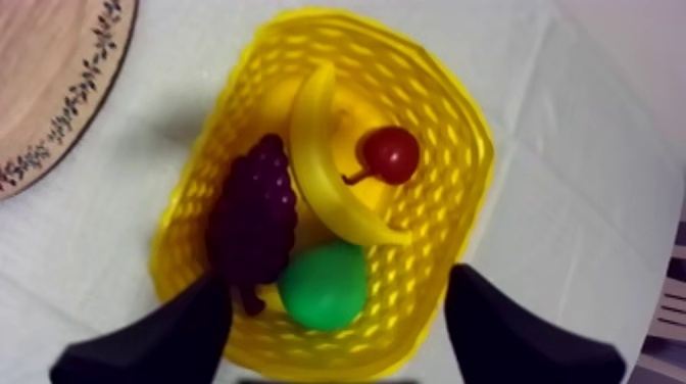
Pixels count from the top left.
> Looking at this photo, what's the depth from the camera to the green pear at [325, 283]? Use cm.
26.5 cm or so.
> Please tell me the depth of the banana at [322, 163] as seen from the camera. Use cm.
Somewhere near 28.8 cm.
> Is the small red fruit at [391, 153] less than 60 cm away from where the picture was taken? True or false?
True
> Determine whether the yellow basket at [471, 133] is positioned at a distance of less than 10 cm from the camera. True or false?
False
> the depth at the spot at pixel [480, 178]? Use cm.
The depth is 26.4 cm.
